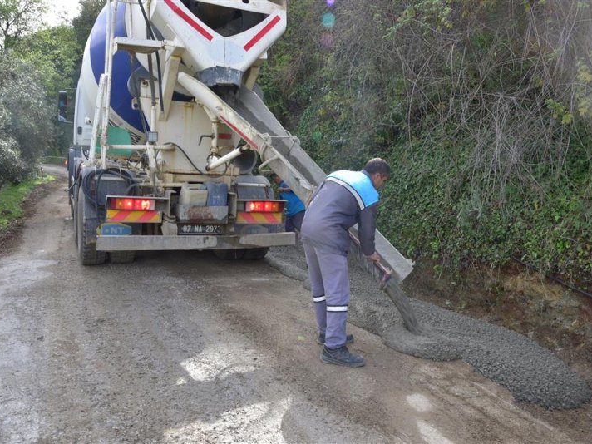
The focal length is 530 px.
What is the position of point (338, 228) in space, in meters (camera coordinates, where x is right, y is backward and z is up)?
(0.33, -4.02, -0.05)

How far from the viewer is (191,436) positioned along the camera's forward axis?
297 cm

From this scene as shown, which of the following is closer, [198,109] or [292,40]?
[198,109]

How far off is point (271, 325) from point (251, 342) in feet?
1.46

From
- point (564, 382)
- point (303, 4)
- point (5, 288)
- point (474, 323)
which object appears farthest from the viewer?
point (303, 4)

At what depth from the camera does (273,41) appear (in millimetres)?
6017

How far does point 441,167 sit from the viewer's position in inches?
253

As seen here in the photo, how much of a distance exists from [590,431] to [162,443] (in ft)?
8.92

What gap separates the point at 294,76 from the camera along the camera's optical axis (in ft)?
37.3

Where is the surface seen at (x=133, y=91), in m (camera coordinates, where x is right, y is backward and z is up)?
(-1.87, -6.19, 1.51)

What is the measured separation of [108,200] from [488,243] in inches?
162

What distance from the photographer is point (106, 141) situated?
21.2ft

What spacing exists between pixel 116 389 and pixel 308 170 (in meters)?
2.86

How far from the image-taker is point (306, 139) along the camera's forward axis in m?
10.9

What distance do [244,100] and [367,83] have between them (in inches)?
97.2

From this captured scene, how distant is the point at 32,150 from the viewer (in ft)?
58.9

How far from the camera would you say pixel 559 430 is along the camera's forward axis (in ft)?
11.0

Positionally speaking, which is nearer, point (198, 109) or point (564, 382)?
point (564, 382)

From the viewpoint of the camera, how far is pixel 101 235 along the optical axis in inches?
233

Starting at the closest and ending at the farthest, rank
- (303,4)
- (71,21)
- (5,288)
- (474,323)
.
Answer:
1. (474,323)
2. (5,288)
3. (303,4)
4. (71,21)

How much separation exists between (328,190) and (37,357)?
249cm

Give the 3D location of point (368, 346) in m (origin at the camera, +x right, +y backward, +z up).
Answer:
(0.61, -4.42, -1.04)
